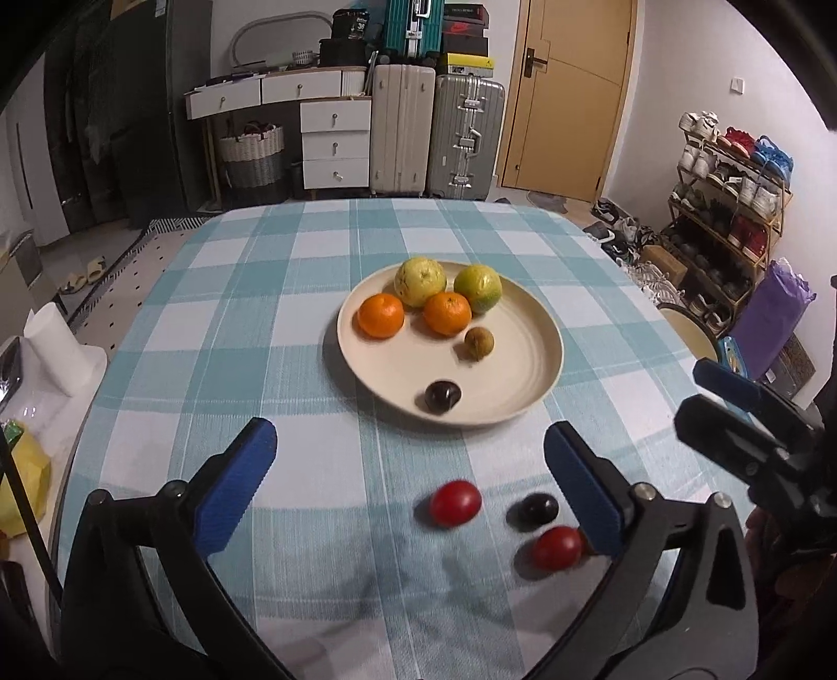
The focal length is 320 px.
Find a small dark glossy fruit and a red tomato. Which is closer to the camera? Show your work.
Small dark glossy fruit: at (443, 395), depth ≈ 22.2 cm
Red tomato: at (457, 501), depth ≈ 16.5 cm
Compare the depths: 16.5 < 22.2
Closer: red tomato
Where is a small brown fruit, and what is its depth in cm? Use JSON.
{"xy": [477, 338], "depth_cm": 26.5}
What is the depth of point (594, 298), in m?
0.372
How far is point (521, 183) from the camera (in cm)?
209.1
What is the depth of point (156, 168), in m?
1.207
